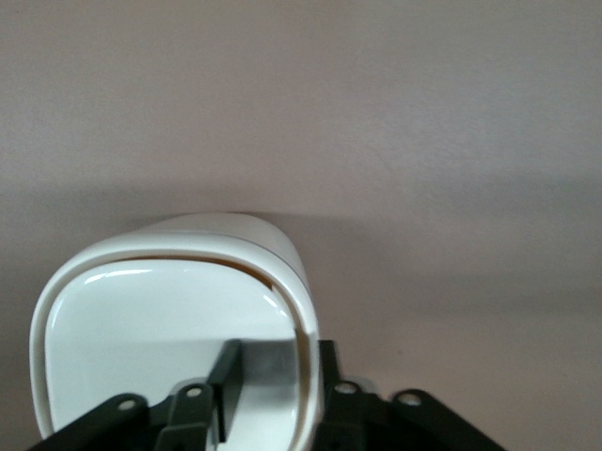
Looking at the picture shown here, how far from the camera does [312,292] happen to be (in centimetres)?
30.1

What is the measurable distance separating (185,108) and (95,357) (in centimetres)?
18.8

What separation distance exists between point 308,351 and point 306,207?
14.4 cm

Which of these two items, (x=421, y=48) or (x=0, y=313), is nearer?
(x=421, y=48)

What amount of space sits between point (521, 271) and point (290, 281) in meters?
0.237

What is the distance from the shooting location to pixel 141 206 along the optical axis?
0.286m

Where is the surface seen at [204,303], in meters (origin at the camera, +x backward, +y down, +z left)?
(-0.155, 0.033, 0.043)

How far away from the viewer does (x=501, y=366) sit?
31.6 cm

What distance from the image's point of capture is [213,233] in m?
0.165

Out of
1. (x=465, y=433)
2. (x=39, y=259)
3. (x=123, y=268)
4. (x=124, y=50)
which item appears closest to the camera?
(x=465, y=433)

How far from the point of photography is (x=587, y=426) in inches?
12.91

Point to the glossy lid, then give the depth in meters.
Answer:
(170, 320), 0.157 meters

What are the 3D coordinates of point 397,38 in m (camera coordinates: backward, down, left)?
(-0.271, -0.142, -0.069)

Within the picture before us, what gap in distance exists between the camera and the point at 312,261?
0.972 ft

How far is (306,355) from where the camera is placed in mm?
164

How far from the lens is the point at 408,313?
0.306 m

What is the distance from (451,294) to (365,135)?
15.1 cm

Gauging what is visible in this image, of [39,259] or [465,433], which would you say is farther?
[39,259]
